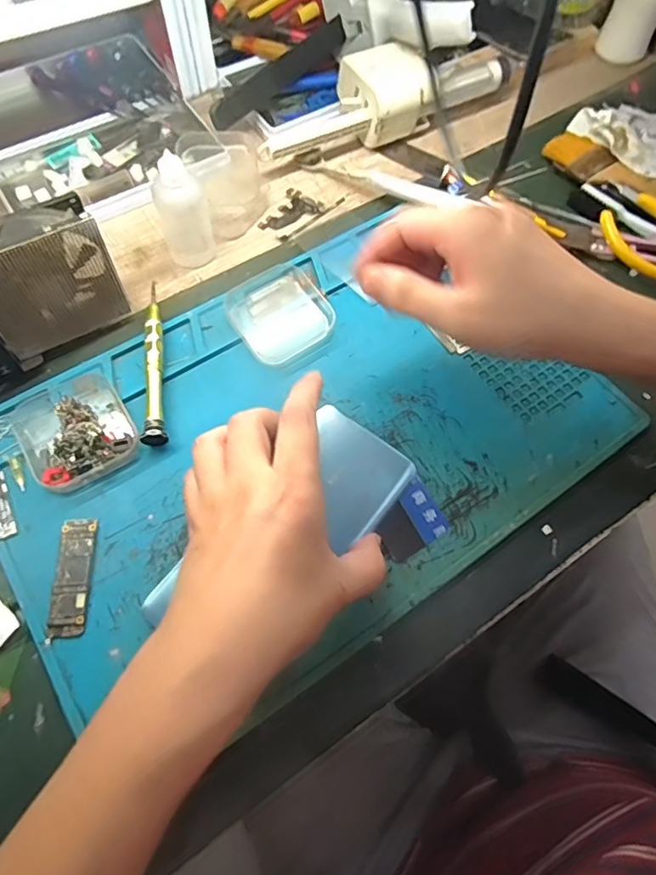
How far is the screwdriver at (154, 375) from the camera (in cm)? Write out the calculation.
Opposite edges: (154, 283), (153, 447)
Actual size parallel to the image plane ≈ 10.9 cm
Size in the image = √((154 − 153)² + (447 − 283)²) = 164 px
Focal length ≈ 540 px
Depth = focal length × actual size / size in the image = 540 × 10.9 / 164 = 35.9 cm
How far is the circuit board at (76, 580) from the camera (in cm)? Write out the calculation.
Opposite edges: (80, 519), (64, 639)
Actual size parallel to the image plane ≈ 6.7 cm
Size in the image = √((80 − 64)² + (639 − 519)²) = 121 px
Depth = focal length × actual size / size in the image = 540 × 6.7 / 121 = 29.9 cm
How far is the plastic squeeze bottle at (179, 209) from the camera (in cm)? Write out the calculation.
Opposite edges: (165, 149), (198, 268)
Actual size parallel to the image plane ≈ 8.7 cm
Size in the image = √((198 − 165)² + (268 − 149)²) = 123 px
Depth = focal length × actual size / size in the image = 540 × 8.7 / 123 = 38.2 cm
